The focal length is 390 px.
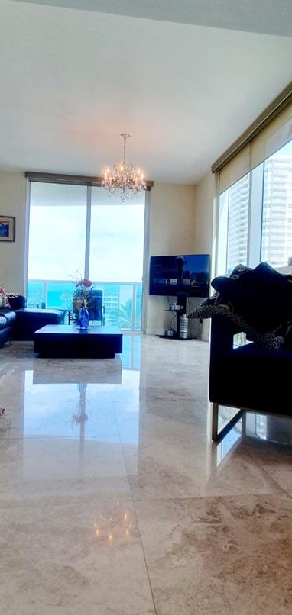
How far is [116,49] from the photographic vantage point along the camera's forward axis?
9.96ft

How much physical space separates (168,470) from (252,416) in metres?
1.04

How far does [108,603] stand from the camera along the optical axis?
98 centimetres

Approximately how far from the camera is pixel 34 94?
3883mm

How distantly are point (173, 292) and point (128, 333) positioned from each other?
3.72ft

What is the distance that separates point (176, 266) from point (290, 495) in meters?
5.21

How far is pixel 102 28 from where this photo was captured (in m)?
2.77

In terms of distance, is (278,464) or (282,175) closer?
(278,464)

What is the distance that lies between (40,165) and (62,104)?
2.34 m

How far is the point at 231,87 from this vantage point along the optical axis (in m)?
3.58

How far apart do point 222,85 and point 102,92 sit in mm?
1173

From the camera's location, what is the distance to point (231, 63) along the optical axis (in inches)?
125

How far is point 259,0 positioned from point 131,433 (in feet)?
7.62

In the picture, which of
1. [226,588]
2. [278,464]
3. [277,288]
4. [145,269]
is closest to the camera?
[226,588]

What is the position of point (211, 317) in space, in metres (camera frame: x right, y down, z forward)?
(0.35, 0.05, 2.09)

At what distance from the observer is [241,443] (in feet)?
6.72

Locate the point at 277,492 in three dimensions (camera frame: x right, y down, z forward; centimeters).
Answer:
(52, 73, 154)

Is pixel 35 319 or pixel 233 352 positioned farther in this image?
pixel 35 319

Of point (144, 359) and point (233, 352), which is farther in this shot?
point (144, 359)

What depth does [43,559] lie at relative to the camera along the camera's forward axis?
113 centimetres

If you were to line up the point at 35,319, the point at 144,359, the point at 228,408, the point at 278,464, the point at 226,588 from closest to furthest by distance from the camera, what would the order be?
the point at 226,588 < the point at 278,464 < the point at 228,408 < the point at 144,359 < the point at 35,319

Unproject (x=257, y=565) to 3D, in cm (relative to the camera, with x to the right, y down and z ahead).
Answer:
(32, 74, 113)

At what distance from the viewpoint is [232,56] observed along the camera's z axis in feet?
10.1
